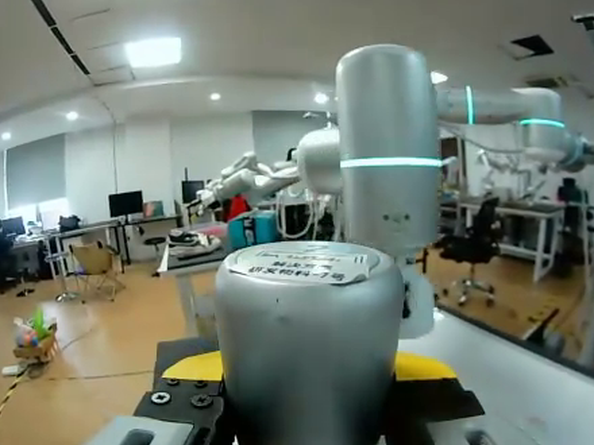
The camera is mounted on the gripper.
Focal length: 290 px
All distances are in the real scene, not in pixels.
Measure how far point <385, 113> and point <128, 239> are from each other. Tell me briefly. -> approx 4.95 meters
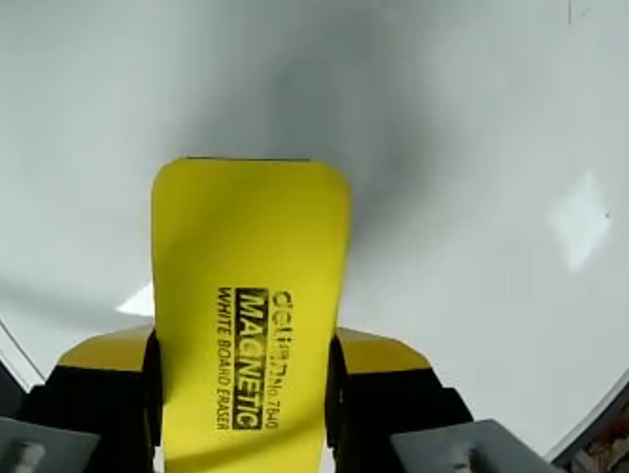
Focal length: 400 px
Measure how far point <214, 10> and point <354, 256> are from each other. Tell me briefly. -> approx 0.11 meters
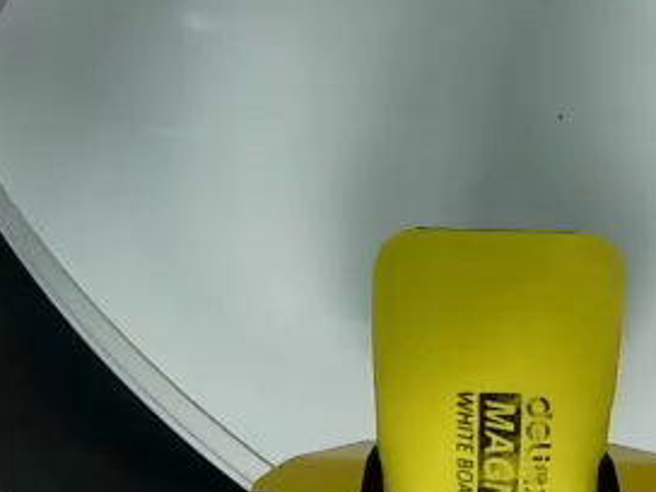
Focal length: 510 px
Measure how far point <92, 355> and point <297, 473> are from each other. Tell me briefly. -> approx 0.15 meters
